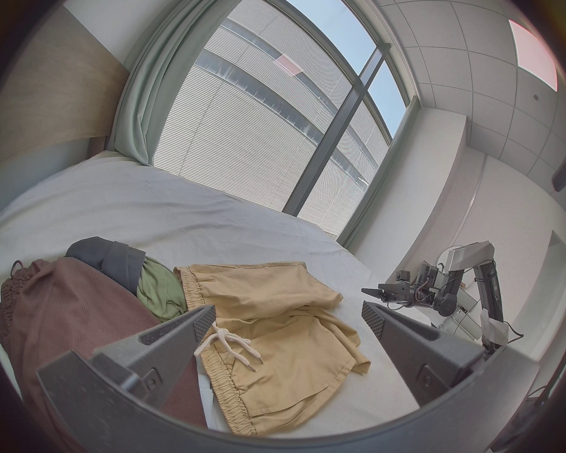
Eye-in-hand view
Looking through the camera, the spot at (204,162) is about 101.9 cm away.
The spot at (246,280) lies at roughly 38.1 cm from the camera.
The estimated depth of the spot at (401,116) from the camera is 172.9 cm.
